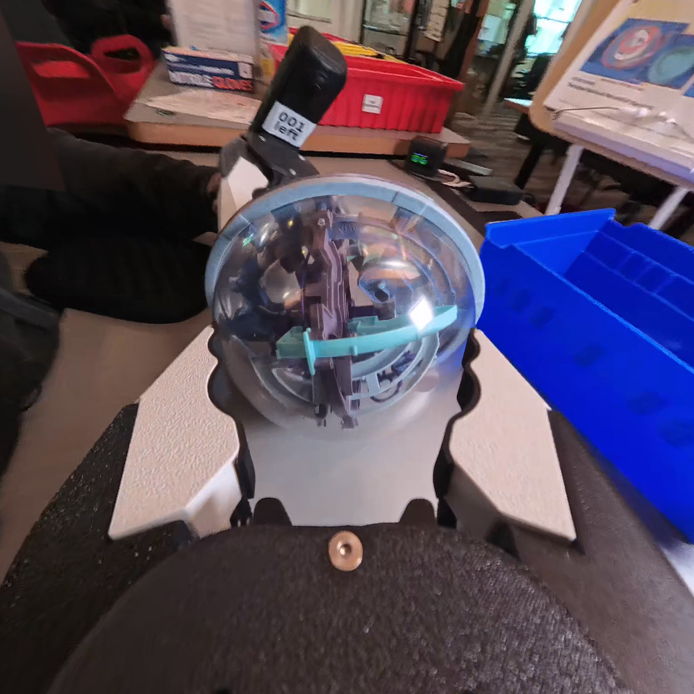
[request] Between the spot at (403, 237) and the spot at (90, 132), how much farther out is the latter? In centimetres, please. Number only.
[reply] 59.4
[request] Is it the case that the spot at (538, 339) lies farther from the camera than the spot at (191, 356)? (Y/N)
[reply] Y
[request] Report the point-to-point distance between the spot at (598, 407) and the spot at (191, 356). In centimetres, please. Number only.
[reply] 29.6
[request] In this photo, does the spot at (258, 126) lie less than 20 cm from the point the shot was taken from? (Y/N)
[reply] N
